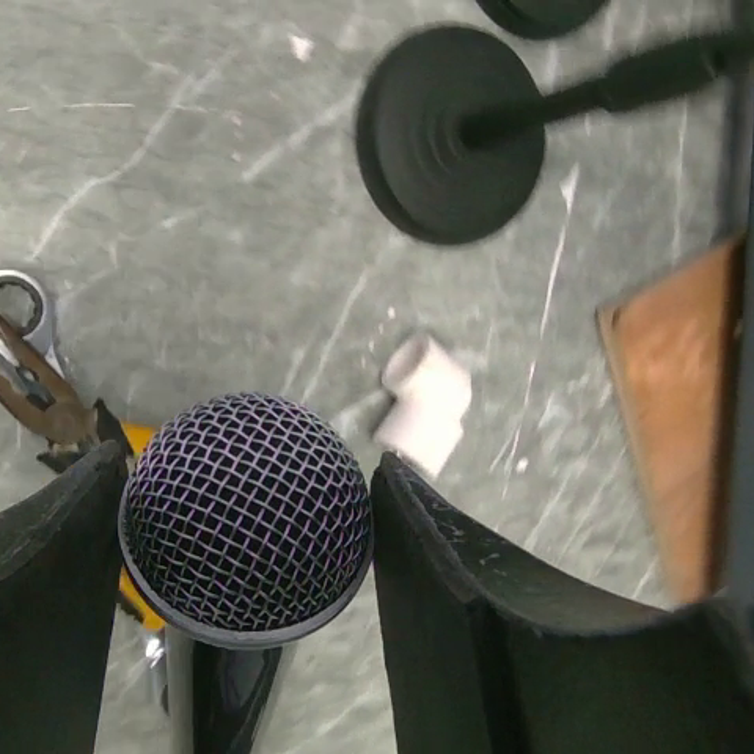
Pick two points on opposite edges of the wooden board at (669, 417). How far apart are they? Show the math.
Physical span ~ 20.9 cm
Opposite edges: (669, 275), (669, 588)
Apparent span = 588 - 275 = 313 px
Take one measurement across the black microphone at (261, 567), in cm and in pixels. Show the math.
Physical span ~ 4.3 cm
Opposite edges: (144, 599), (372, 538)
Apparent span = sqrt((372 - 144)**2 + (599 - 538)**2) = 236 px
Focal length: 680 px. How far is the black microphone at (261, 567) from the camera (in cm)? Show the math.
Depth = focal length * physical span / apparent span = 680 * 4.3 / 236 = 12.4 cm
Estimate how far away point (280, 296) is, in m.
0.330
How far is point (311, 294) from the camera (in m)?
0.336
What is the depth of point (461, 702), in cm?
7.5
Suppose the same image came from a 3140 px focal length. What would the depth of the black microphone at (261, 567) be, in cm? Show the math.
Depth = focal length * physical span / apparent span = 3140 * 4.3 / 236 = 57.2 cm
